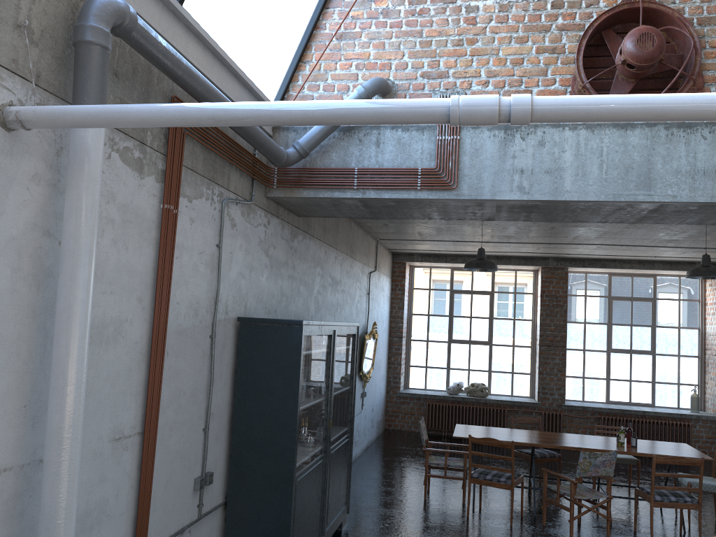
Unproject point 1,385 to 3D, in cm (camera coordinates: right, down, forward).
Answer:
(-155, 51, 269)

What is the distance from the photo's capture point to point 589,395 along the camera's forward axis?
1360 centimetres

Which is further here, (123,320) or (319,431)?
(319,431)

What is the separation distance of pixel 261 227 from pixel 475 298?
9.33 m

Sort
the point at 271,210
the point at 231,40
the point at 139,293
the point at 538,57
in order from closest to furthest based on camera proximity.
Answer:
the point at 139,293 → the point at 231,40 → the point at 538,57 → the point at 271,210

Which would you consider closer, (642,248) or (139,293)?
(139,293)

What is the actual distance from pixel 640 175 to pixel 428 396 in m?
9.04

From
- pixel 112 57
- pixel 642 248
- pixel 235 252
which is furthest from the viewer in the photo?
pixel 642 248

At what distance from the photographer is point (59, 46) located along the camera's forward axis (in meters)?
2.97

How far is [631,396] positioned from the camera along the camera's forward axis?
44.0 feet

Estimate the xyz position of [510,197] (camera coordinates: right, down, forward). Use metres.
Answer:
(1.31, -0.61, 5.33)

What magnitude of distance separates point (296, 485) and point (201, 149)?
109 inches

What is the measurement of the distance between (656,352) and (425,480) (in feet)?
25.0

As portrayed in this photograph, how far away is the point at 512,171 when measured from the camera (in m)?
5.35

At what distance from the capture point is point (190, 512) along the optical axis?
14.8 ft

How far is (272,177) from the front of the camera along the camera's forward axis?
19.0 feet

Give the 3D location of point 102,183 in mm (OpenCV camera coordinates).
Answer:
(-1376, -458, 3340)

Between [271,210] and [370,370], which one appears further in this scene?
[370,370]

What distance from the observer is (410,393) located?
13.5 m

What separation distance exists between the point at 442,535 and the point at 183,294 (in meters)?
4.35

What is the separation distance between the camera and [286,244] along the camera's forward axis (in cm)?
646

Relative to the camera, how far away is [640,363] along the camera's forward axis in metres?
13.5

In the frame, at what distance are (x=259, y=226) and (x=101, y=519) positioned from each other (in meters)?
2.89
